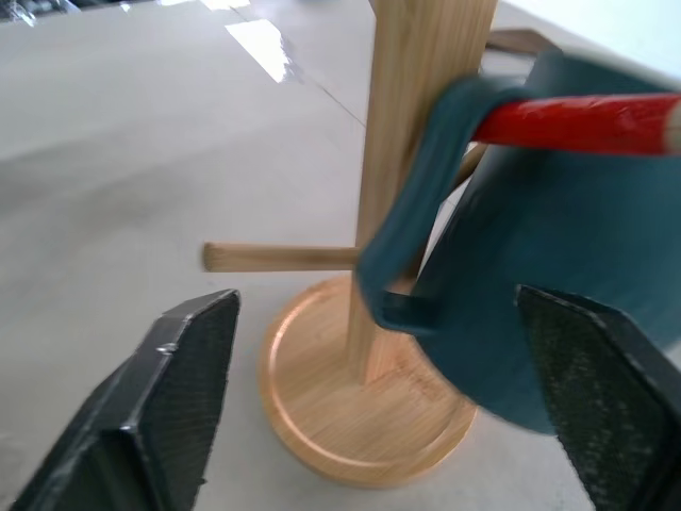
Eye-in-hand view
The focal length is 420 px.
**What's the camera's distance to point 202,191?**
About 35.4 centimeters

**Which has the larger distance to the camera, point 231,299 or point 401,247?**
Point 401,247

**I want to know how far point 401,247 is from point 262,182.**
About 26.5 centimeters

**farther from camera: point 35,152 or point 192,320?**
Point 35,152

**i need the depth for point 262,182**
About 36.2 centimeters

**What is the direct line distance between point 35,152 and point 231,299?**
About 40.2 centimeters

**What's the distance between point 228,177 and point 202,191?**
About 2.6 centimeters

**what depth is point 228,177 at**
About 36.6 centimeters

